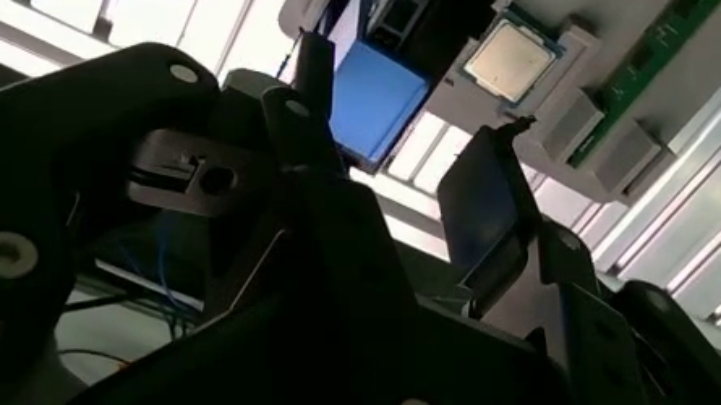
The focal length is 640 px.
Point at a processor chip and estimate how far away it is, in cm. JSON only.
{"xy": [509, 60], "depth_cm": 29.7}
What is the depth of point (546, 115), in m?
0.317
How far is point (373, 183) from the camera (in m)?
0.355
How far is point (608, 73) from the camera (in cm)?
31.1
